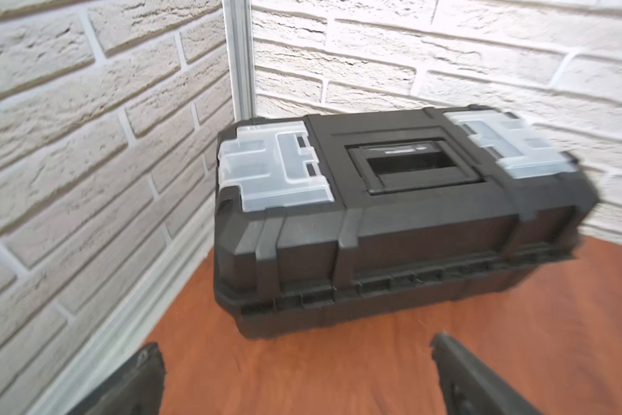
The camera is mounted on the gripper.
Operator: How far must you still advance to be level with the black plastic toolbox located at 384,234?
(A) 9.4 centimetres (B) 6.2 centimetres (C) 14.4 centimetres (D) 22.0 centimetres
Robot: C
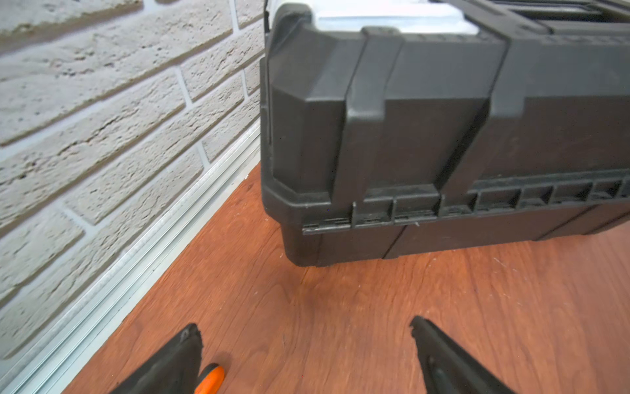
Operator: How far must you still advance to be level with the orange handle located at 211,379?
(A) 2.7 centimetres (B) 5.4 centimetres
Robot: A
